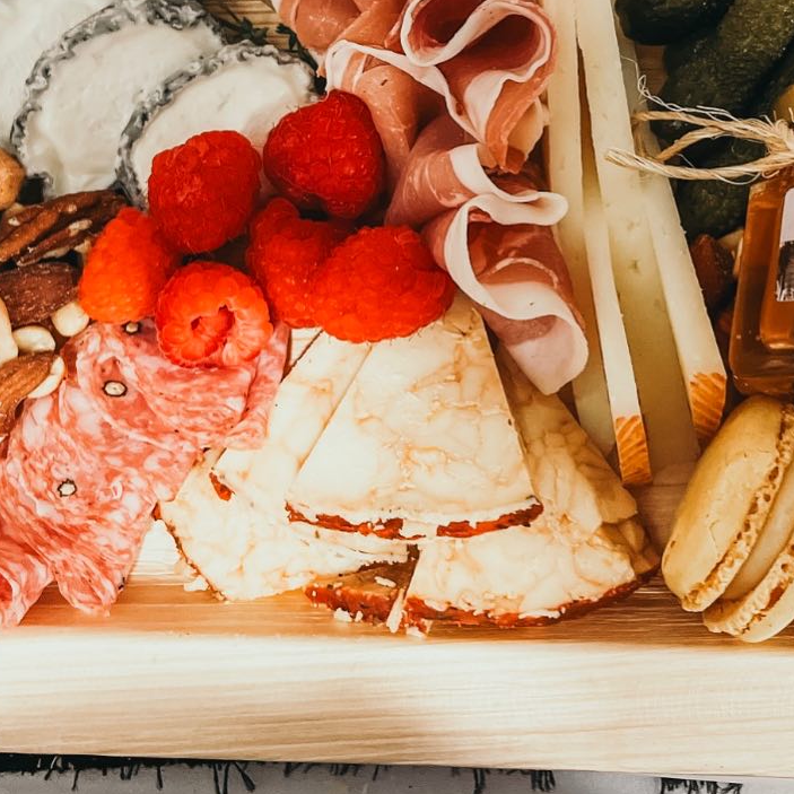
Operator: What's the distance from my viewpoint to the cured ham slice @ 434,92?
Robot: 23.8 centimeters.
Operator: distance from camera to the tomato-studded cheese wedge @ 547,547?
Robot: 23.1 centimeters.
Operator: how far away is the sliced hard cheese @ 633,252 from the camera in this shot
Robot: 24.0 centimeters.
